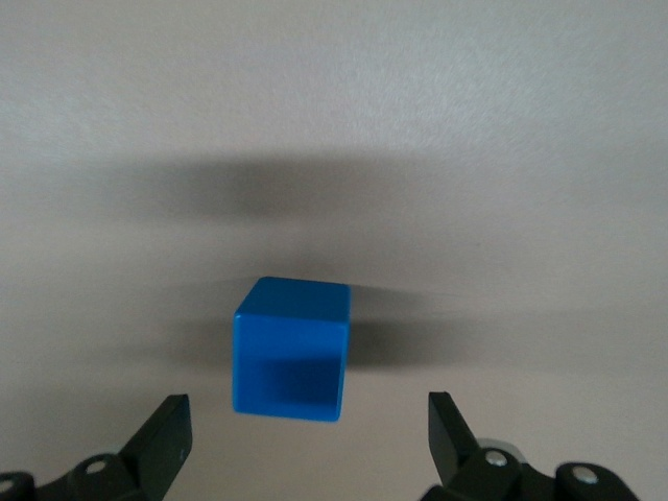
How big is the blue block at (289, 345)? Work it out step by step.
Real span ≈ 6.7 cm
Endpoints: (282, 416), (296, 280)
Span in pixels = √((296 − 282)² + (416 − 280)²) = 137 px
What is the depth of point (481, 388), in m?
0.231
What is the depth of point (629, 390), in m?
0.227
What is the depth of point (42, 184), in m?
0.211
